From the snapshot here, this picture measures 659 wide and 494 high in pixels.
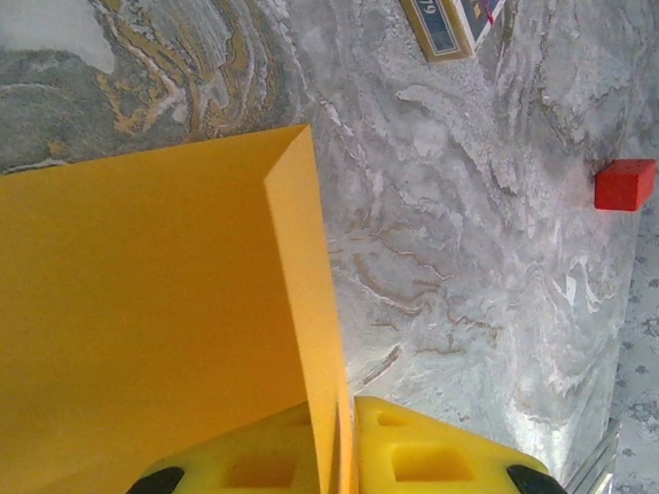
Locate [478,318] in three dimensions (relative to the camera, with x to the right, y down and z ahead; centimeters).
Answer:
(7.8, 3.7, 23.5)

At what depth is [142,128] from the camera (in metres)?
0.101

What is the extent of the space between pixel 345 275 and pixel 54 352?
90 mm

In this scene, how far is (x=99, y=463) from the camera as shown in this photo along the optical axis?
0.325 feet

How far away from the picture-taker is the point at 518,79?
0.762ft

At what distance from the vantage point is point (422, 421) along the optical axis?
0.077 metres

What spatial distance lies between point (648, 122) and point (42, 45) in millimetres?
552

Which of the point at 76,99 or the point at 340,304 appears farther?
the point at 340,304

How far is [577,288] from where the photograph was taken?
1.170ft

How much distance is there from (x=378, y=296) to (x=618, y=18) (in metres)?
0.330

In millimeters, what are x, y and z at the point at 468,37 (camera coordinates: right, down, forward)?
(49, -74, 157)

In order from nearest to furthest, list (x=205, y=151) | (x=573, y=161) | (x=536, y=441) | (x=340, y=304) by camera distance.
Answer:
(x=205, y=151) → (x=340, y=304) → (x=573, y=161) → (x=536, y=441)

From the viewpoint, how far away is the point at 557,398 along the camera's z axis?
0.361 m

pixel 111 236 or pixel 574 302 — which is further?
pixel 574 302

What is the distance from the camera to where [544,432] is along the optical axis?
0.350 m

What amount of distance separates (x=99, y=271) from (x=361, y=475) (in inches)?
2.56

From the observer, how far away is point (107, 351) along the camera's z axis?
9.5 cm

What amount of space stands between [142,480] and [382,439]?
0.035 metres

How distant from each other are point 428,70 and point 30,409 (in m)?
0.164

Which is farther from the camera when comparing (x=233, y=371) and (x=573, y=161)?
(x=573, y=161)

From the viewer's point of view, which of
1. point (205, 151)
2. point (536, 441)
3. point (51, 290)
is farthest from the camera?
point (536, 441)

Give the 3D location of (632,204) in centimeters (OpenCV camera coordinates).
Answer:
(23.3, -3.3, 34.0)

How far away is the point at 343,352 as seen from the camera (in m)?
0.158
